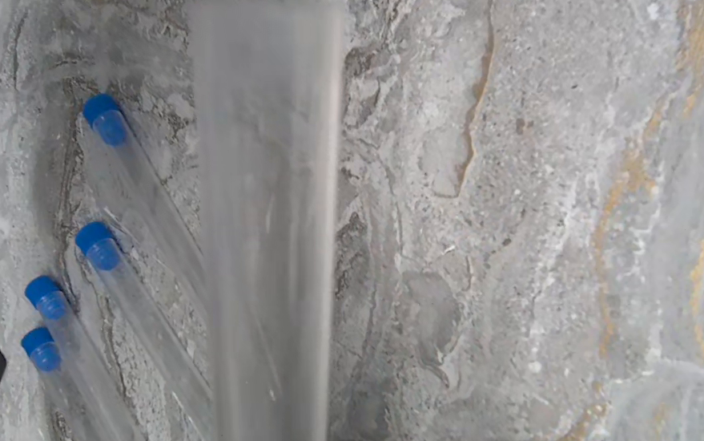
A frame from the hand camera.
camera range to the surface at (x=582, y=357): 167mm
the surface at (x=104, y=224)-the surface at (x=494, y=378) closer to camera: The surface at (x=494, y=378)
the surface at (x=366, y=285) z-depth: 197mm
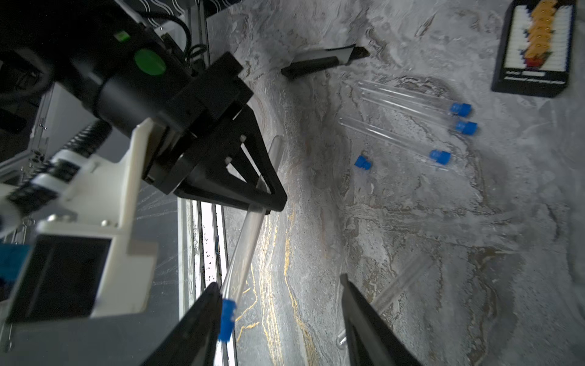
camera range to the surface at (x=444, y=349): 225mm
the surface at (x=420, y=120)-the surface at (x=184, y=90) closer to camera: The surface at (x=184, y=90)
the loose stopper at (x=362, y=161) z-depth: 295mm
